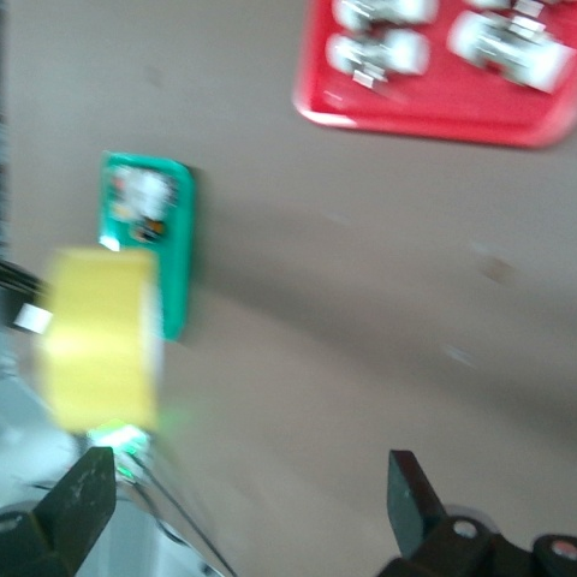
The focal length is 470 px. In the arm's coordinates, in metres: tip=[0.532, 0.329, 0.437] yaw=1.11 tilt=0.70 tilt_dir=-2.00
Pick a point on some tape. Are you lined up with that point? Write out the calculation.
Tape: pixel (96, 337)
Going straight down, the gripper lands at: (538, 299)
Offset right in the image ≈ -0.159 m
Offset up in the image ≈ 0.016 m (measured parallel to the ground, though from here the point appears below the landing spot)
Image right, in the arm's axes = (cos(yaw), sin(yaw)) = (cos(1.11), sin(1.11)) = (0.445, 0.896)
Image up, in the arm's axes = (-sin(yaw), cos(yaw)) = (-0.896, 0.445)
Move = offset right × image right + offset up × image up = -0.159 × (0.445, 0.896) + 0.016 × (-0.896, 0.445) = (-0.085, -0.135) m
New position = tip + move = (0.532, 0.329) + (-0.085, -0.135) = (0.447, 0.194) m
Distance to move = √((-0.085)² + (-0.135)²) = 0.160 m
Lined up (within 0.02 m)? 0.160 ≥ 0.02, so no
